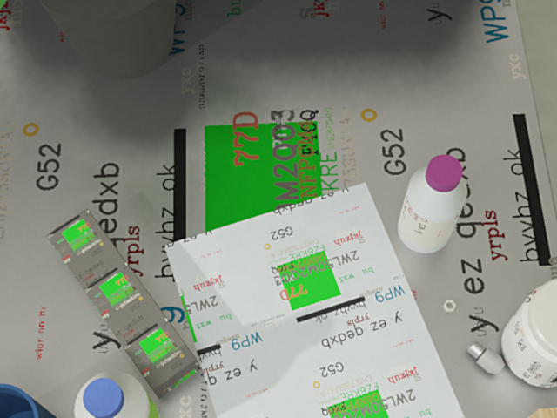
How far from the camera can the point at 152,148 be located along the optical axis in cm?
89.9

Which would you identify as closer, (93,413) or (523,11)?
(93,413)

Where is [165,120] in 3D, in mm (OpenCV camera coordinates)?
(-118, -92, 912)

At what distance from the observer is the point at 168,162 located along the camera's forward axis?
2.926 feet

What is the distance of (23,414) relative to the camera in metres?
0.78

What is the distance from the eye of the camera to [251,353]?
80.8 cm

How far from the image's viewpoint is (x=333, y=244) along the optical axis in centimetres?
85.2

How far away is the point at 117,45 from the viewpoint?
85.4cm

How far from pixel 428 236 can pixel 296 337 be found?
15.5 cm

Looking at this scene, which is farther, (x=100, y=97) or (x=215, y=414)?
(x=100, y=97)

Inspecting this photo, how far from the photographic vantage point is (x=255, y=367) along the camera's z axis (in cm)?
80.3

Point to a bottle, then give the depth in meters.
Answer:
(432, 205), 0.760 meters

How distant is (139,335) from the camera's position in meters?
0.78

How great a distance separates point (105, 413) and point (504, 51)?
567mm

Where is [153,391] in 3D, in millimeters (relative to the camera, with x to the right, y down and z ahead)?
(-113, 165, 791)

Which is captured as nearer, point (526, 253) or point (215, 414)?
point (215, 414)

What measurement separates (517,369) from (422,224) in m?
0.15

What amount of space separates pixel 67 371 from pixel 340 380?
25.1cm
